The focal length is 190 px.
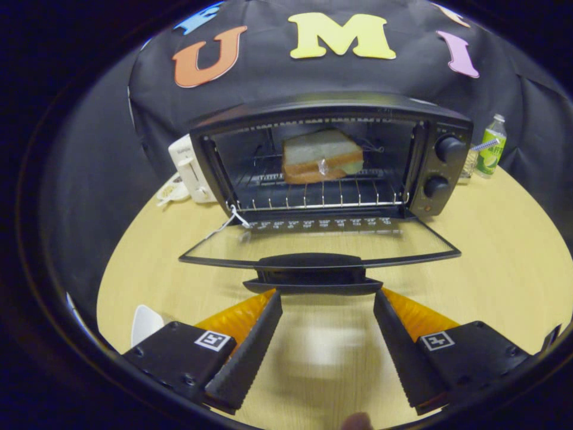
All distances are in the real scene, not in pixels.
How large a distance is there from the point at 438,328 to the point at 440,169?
0.205 meters

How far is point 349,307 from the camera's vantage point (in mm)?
180

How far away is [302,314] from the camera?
0.185 metres

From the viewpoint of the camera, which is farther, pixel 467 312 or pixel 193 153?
pixel 193 153

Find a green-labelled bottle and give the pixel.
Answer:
(493, 151)

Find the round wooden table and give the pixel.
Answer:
(497,263)

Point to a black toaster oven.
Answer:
(330,161)

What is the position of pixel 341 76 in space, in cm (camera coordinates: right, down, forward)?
(12.8, -48.5, 41.2)

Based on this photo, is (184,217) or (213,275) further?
(184,217)

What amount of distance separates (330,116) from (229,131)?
0.107m

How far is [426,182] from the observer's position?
0.190 meters

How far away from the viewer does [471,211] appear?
0.228 m

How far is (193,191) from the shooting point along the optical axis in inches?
14.10

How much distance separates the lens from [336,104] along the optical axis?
0.145 meters

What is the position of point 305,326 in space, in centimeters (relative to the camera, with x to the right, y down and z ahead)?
(1.3, 13.6, 17.2)

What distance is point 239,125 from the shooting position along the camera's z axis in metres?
0.175

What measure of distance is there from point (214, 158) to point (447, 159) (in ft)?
0.919

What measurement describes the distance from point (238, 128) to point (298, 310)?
0.233 meters

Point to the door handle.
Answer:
[312,272]

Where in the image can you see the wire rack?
(318, 194)

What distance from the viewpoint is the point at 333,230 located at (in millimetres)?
269

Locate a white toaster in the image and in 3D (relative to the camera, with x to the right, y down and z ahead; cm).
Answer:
(190, 170), at (-18.3, -9.1, 31.4)

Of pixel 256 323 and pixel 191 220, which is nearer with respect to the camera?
pixel 256 323
